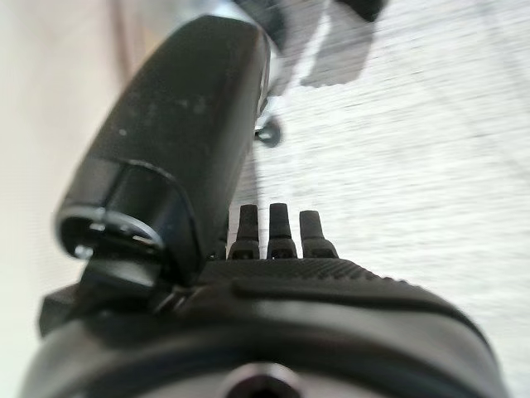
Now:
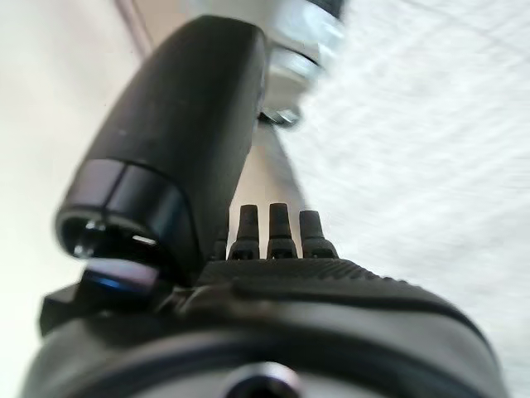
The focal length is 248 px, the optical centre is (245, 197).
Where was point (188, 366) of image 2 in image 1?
on the gripper
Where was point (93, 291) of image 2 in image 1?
on the gripper
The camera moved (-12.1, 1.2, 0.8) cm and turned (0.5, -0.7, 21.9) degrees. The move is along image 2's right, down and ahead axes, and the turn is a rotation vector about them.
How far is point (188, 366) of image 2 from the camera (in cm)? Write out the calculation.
In image 1: it moves with the camera, so can't triangulate
Depth: about 4.7 cm
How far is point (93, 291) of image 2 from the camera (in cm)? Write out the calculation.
In image 1: it moves with the camera, so can't triangulate
Depth: about 5.0 cm
